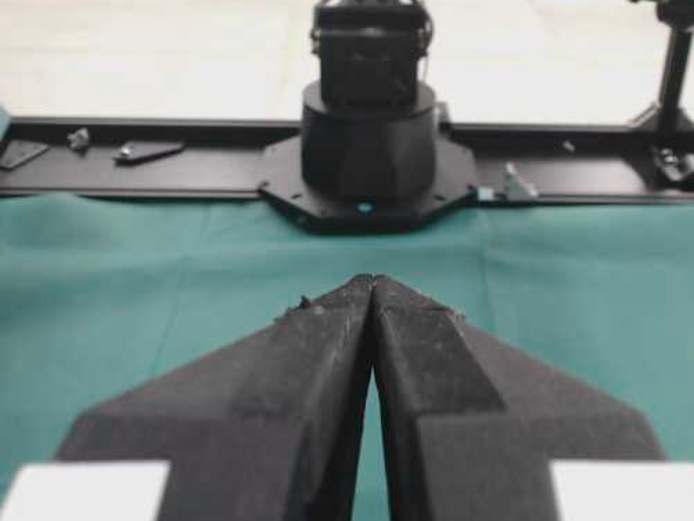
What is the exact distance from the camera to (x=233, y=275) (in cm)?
63.5

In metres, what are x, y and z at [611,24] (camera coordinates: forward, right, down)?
(3.163, 0.954, -0.852)

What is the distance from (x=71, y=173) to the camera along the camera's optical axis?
0.763m

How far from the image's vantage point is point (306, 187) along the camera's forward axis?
0.714 meters

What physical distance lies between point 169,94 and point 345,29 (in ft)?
6.754

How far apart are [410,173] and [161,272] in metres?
0.208

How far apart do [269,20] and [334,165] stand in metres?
2.489

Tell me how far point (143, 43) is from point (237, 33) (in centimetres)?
30.9

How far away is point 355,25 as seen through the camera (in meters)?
0.638

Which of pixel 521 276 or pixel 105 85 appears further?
pixel 105 85

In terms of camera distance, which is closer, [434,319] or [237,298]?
[434,319]

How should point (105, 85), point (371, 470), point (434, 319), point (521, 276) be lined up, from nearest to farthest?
1. point (434, 319)
2. point (371, 470)
3. point (521, 276)
4. point (105, 85)

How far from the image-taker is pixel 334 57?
64.9 centimetres

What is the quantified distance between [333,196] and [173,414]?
643mm

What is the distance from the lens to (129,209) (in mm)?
709

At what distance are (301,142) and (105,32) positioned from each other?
2.412m

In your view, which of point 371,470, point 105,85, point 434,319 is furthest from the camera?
point 105,85

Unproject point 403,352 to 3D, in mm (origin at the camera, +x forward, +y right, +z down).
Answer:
(82, 5, 9)

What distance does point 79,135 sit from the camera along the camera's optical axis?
0.813 meters

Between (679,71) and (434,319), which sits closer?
(434,319)

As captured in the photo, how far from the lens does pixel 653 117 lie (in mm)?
862

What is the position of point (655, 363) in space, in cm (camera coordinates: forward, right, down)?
(56.5, 19.9, 6.7)

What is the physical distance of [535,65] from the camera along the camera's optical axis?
9.361 feet
